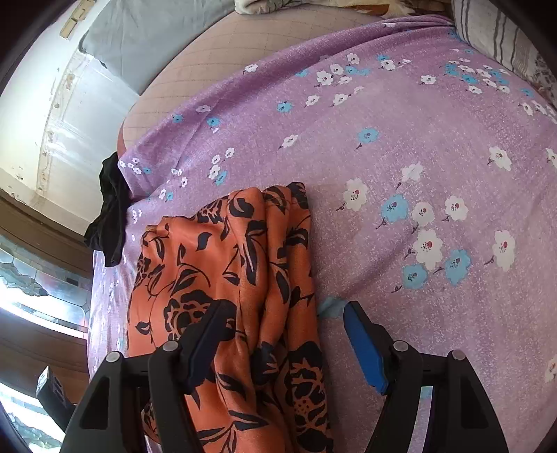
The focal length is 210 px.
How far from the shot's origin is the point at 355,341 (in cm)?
9.3

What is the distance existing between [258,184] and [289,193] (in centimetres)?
8.4

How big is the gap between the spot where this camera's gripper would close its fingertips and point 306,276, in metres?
0.025

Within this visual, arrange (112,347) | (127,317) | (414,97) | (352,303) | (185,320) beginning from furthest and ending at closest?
1. (112,347)
2. (127,317)
3. (414,97)
4. (185,320)
5. (352,303)

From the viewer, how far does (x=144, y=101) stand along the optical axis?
33.4 centimetres

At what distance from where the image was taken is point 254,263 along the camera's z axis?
130 mm

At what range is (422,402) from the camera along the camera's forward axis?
0.273 ft

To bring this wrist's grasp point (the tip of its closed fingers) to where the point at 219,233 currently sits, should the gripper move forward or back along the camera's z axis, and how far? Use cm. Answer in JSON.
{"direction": "forward", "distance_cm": 4.5}

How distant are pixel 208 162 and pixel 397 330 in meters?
0.341

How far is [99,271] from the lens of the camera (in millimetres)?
573

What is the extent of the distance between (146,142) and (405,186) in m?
0.474

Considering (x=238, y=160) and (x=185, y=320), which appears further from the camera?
(x=238, y=160)

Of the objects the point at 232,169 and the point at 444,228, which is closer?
the point at 444,228

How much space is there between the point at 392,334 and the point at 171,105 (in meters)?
0.481

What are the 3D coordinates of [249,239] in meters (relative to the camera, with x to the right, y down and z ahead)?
(-0.021, -0.004, 0.135)

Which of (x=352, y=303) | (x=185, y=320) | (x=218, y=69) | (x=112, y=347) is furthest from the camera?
(x=112, y=347)

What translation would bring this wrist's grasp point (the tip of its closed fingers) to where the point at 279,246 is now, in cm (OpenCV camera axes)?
(-0.3, -3.6, 1.0)

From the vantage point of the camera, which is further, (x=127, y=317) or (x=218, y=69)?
(x=218, y=69)

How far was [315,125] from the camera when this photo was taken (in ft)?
0.726

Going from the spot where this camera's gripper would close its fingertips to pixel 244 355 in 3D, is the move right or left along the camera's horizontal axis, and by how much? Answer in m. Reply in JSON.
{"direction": "left", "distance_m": 0.022}

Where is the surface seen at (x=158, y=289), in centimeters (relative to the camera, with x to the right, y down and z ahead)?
(-11.9, 4.2, 17.8)

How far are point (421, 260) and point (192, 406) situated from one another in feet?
0.592

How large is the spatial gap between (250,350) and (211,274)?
0.234 ft

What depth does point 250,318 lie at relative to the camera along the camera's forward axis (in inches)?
4.69

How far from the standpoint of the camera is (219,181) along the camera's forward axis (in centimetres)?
28.6

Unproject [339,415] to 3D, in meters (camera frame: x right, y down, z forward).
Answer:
(0.039, 0.115, 0.107)

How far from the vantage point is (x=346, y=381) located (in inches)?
4.63
